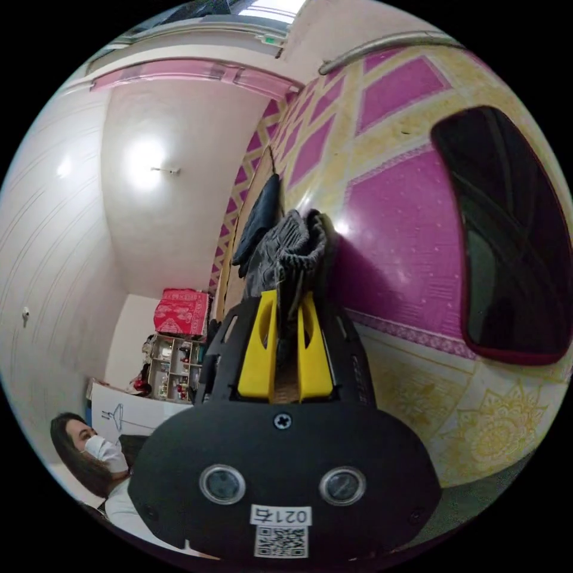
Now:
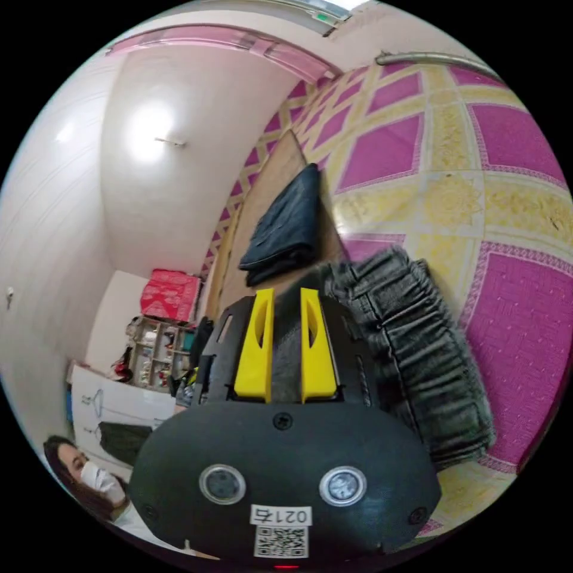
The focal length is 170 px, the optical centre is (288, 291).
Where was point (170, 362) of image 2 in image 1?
[187, 375]
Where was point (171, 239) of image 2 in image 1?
[177, 259]
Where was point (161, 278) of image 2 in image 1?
[172, 297]
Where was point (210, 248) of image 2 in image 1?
[214, 263]
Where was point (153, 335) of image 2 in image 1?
[169, 351]
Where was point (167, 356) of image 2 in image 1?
[184, 370]
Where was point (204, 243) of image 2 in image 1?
[208, 260]
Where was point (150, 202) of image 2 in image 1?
[154, 226]
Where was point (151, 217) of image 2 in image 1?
[157, 241]
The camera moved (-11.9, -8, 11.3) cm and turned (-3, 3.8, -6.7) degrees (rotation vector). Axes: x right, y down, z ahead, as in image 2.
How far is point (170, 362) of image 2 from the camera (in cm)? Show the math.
Same point in image 1: (187, 375)
Lens distortion: too large to triangulate
Depth by eye ≈ 256.5 cm
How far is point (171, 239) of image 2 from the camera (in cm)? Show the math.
Same point in image 1: (177, 259)
Lens distortion: too large to triangulate
Depth by eye ≈ 234.0 cm
